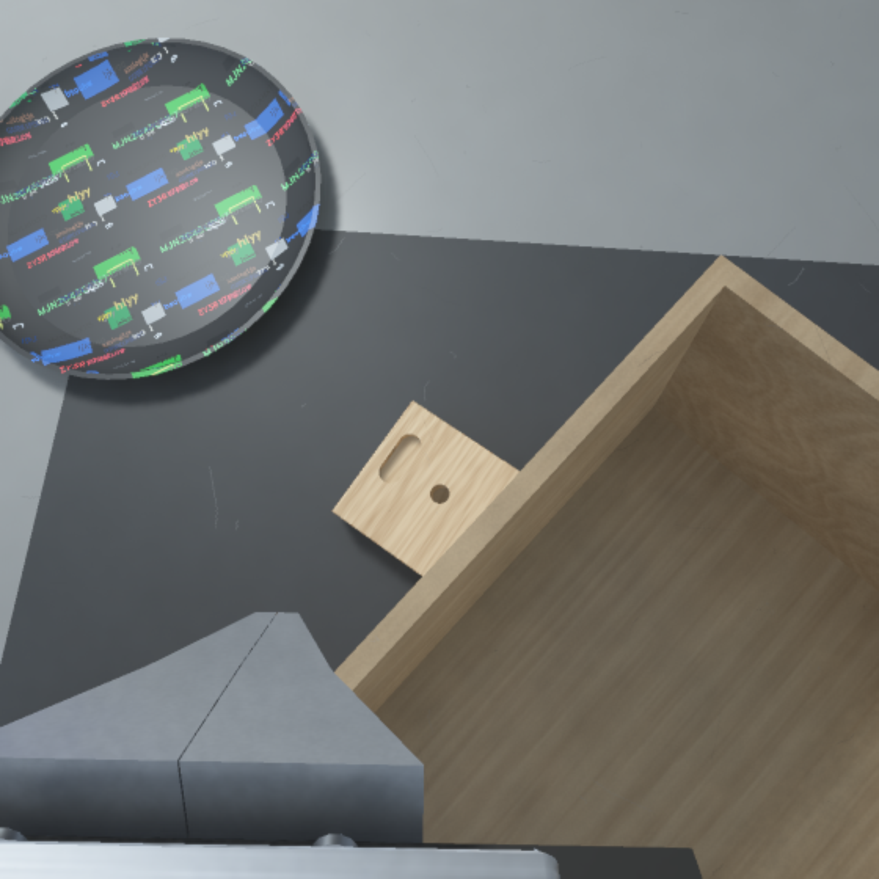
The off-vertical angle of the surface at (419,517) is 90°.
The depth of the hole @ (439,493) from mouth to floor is 0.4 in.
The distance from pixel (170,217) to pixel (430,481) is 8.3 in.
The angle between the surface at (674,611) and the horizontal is 0°.
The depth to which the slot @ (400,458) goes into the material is 0.2 in.
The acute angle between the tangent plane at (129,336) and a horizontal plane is 0°.
